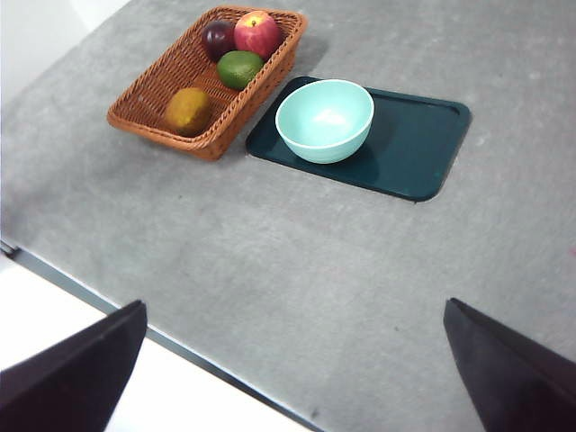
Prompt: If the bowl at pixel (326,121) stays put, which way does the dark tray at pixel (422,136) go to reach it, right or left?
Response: left

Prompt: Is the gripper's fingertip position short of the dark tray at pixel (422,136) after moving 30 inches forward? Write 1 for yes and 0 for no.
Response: 0

